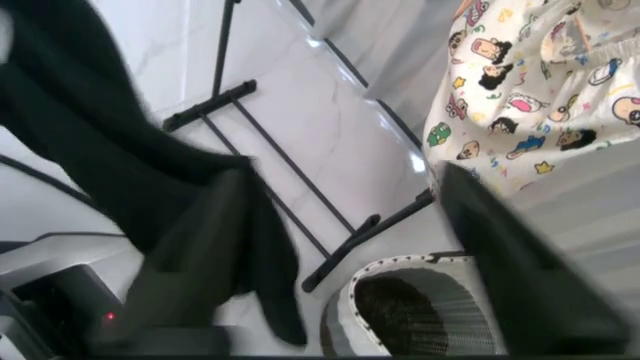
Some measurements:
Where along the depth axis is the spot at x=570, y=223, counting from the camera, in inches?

Estimated at 46.6 in.

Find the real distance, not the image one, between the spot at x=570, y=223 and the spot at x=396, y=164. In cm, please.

That's roughly 67.9 cm.

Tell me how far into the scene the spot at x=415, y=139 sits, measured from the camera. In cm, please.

I'd say 148.5 cm.

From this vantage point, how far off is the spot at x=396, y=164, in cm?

Maybe 141.6 cm.

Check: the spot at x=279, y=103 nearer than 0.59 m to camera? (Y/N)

N.

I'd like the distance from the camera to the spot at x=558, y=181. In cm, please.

114.6 cm from the camera.

